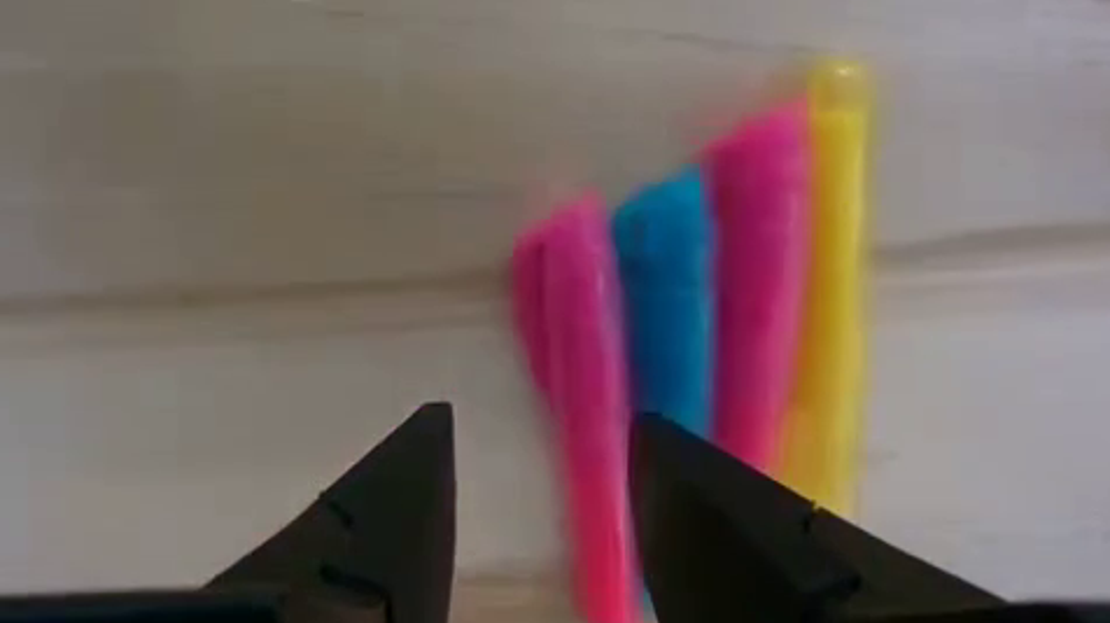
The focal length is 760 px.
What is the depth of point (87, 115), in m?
0.101
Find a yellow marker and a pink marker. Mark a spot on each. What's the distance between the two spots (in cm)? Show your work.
Yellow marker: pixel (826, 409), depth ≈ 12.7 cm
Pink marker: pixel (752, 159), depth ≈ 11.1 cm
Offset across the image ≈ 4.3 cm
Depth offset = 12.7 - 11.1 = 1.6 cm
Distance = √(offset across the image² + depth offset²) = √(4.3² + 1.6²) = 4.6 cm
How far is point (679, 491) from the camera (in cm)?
8.5
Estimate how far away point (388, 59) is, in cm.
10.4
